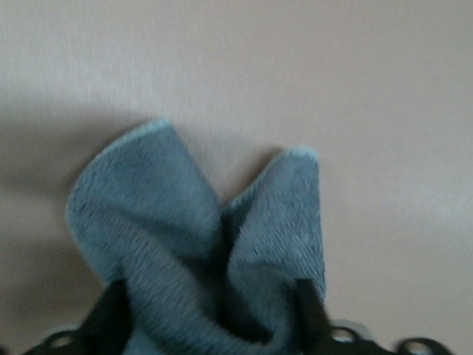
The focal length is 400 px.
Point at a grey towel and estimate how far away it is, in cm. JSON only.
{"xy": [209, 269], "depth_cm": 17.5}
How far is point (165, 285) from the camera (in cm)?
13.7
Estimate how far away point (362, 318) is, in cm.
23.8
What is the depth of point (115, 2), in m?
0.179
